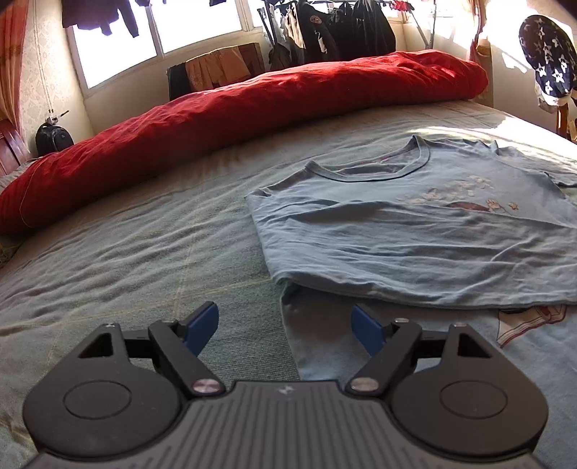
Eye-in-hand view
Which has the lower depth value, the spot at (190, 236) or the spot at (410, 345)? The spot at (410, 345).
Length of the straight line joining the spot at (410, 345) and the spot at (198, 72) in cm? About 181.4 cm.
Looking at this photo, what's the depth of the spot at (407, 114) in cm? About 55.7 cm.
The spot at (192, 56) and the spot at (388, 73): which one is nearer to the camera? The spot at (388, 73).
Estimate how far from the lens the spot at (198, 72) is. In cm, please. About 138.3 cm.
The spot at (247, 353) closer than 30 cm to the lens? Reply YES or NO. YES.
